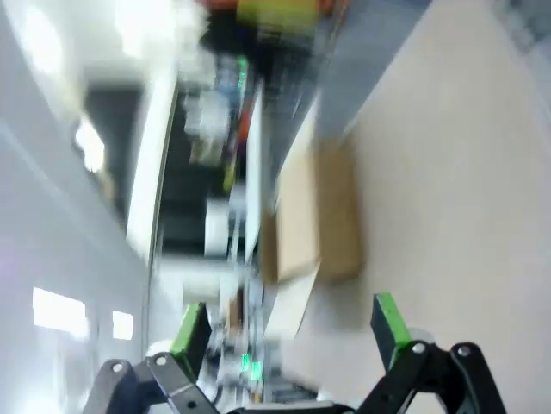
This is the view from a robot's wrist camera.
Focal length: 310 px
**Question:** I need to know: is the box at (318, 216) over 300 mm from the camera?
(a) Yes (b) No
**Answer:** (a) Yes

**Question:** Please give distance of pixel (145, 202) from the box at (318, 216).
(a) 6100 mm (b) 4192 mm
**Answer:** (b) 4192 mm

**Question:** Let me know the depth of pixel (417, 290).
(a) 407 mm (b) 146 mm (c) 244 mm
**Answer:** (a) 407 mm

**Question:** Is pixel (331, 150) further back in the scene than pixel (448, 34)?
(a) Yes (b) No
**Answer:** (a) Yes

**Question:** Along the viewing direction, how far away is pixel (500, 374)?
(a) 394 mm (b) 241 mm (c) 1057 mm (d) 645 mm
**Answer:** (b) 241 mm

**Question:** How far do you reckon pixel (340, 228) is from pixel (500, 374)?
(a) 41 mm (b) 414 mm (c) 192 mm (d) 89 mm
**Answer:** (b) 414 mm

